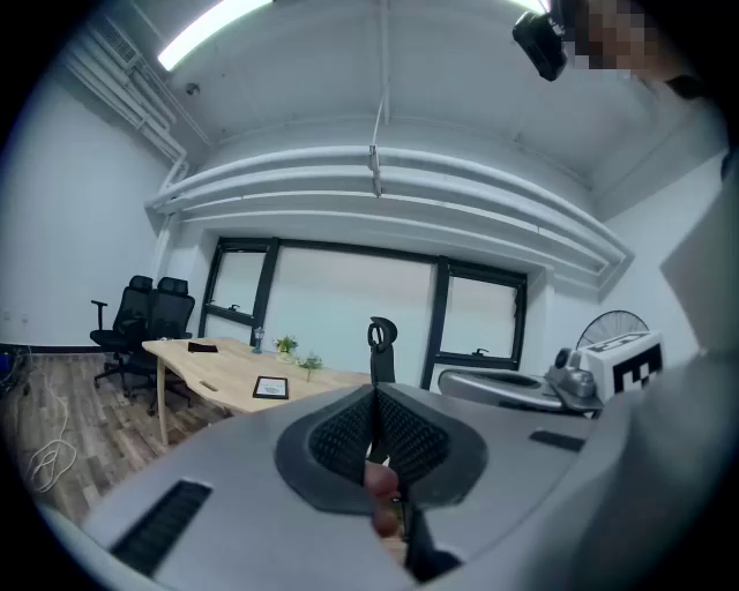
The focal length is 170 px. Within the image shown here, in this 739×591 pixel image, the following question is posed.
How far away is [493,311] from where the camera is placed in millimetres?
1418

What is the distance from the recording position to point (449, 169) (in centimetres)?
77.0

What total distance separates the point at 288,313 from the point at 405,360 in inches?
47.19

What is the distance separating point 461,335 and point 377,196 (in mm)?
1319

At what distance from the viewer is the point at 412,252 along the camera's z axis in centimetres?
151.5

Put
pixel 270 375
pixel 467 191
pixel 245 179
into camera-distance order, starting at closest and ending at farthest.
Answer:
pixel 270 375
pixel 467 191
pixel 245 179

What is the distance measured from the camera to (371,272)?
5.213 ft

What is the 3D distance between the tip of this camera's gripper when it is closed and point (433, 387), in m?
1.52

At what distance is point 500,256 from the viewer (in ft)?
3.88

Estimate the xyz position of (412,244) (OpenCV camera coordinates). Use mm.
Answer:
(322, -424, 1344)

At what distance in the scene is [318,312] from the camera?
157.6 cm

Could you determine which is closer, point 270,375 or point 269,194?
point 270,375

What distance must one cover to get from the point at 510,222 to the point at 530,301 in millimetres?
779

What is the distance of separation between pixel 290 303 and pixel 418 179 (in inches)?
59.35

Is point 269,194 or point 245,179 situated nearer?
point 245,179

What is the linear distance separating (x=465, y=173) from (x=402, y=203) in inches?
20.17

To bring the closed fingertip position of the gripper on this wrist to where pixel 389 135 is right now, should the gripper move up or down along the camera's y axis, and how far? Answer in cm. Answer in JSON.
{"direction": "up", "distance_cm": 97.2}

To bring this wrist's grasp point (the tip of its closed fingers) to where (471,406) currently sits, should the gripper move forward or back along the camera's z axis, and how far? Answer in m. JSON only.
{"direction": "back", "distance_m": 0.040}

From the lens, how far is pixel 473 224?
3.967 ft

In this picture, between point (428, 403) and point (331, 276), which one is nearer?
point (428, 403)

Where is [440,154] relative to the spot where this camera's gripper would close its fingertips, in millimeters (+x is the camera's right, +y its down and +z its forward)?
(356, -823, 633)

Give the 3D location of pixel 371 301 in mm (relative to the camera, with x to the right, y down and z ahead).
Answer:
(-14, 48, 1554)

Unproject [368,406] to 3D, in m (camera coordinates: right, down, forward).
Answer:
(-0.002, 0.069, 0.097)

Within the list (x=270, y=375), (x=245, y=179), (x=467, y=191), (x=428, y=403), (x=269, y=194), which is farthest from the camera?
(x=269, y=194)

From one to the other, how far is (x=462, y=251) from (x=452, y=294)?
400 mm

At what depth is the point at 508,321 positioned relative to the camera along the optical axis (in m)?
1.39

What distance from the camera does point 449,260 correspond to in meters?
1.46
